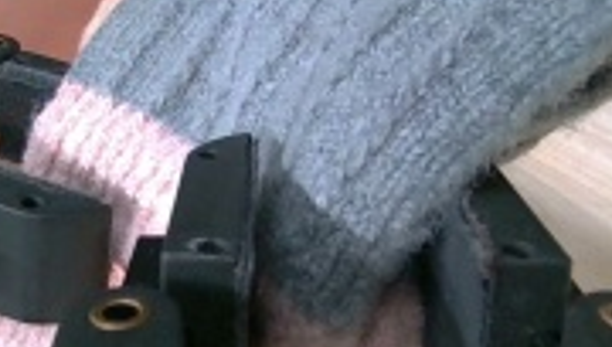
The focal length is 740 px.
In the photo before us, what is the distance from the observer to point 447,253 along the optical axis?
8.8 centimetres

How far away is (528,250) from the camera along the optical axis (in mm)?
78

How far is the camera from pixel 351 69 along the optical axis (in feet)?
0.33

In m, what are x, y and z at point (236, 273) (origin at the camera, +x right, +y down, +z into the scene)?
(-0.007, 0.010, 0.073)

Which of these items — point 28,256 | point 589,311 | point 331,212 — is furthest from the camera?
point 28,256

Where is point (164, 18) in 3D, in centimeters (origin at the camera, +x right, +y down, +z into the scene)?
(-2.5, -2.7, 12.8)

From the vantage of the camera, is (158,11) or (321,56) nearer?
(321,56)

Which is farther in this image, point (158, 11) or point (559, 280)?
point (158, 11)

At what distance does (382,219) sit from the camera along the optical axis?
0.09 meters

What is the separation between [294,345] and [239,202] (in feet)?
0.07

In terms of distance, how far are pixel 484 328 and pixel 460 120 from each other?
26 millimetres

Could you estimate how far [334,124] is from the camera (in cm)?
9.7

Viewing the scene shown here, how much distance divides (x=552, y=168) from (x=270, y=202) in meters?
0.18

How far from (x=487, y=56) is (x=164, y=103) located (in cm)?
5.4

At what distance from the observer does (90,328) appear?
6.5 centimetres

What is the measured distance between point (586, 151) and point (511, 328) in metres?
0.19

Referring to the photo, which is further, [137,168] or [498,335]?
[137,168]

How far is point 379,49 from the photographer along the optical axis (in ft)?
0.32

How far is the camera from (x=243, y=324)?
7.7cm

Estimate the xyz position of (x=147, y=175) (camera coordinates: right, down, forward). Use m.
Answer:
(-0.026, 0.000, 0.120)

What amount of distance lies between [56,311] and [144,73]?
43 millimetres

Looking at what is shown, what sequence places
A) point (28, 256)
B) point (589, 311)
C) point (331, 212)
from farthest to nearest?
point (28, 256), point (331, 212), point (589, 311)

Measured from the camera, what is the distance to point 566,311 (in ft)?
0.24
